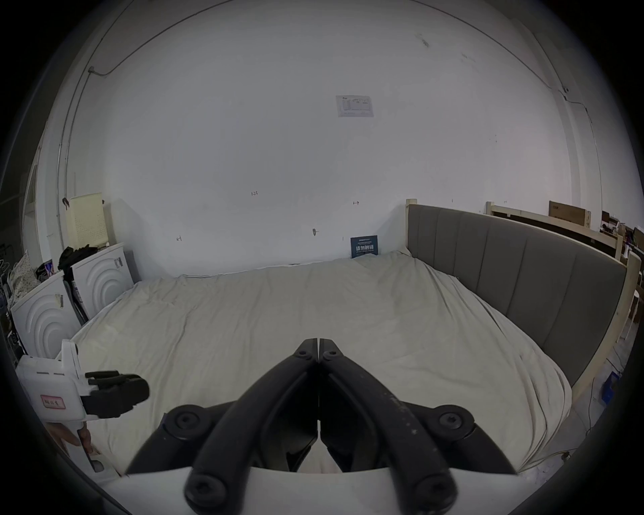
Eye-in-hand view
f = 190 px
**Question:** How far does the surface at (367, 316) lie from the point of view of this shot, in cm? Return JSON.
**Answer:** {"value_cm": 57.6}

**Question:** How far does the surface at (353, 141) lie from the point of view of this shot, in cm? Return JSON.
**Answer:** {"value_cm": 101.7}

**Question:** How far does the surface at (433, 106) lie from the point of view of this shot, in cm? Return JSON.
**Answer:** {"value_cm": 92.6}

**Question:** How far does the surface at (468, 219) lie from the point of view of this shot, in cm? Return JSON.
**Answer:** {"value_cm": 55.8}

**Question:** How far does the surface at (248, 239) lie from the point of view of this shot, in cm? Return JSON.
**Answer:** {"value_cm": 116.1}

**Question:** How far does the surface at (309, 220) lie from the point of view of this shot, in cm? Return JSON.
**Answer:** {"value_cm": 115.2}

